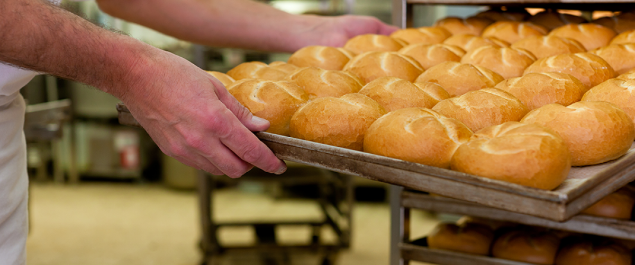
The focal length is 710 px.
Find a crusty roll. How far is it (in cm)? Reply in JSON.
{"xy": [516, 156], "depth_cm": 61.3}
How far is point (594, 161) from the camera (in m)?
0.662
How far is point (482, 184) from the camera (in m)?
0.580
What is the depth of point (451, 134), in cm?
67.4
